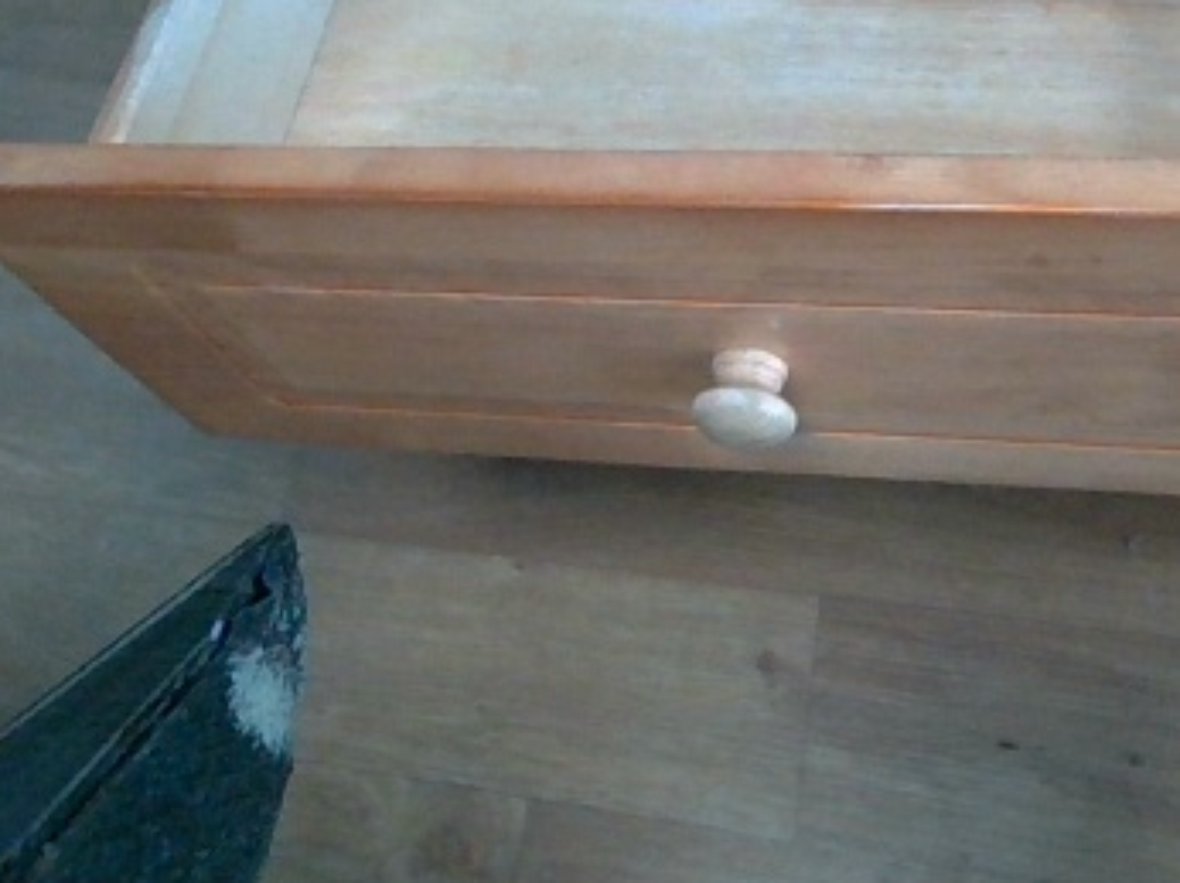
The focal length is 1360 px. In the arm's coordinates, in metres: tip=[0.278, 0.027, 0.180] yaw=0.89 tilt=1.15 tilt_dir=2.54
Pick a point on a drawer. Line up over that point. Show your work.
Drawer: at (823, 189)
Spot straight below the gripper: below the image
Error right in the image ≈ -0.009 m
Error up in the image ≈ 0.125 m
Image right, in the arm's axes = (cos(yaw), sin(yaw)) = (cos(0.89), sin(0.89)) = (0.629, 0.777)
Image up, in the arm's axes = (-sin(yaw), cos(yaw)) = (-0.777, 0.629)
Move = error right · image right + error up · image up = -0.009 · (0.629, 0.777) + 0.125 · (-0.777, 0.629) = (-0.103, 0.072) m
Target = tip + move = (0.278, 0.027) + (-0.103, 0.072) = (0.175, 0.099) m
Length of the move = √((-0.103)² + 0.072²) = 0.126 m
Already lined up (within 0.02 m)? 0.126 ≥ 0.02, so no
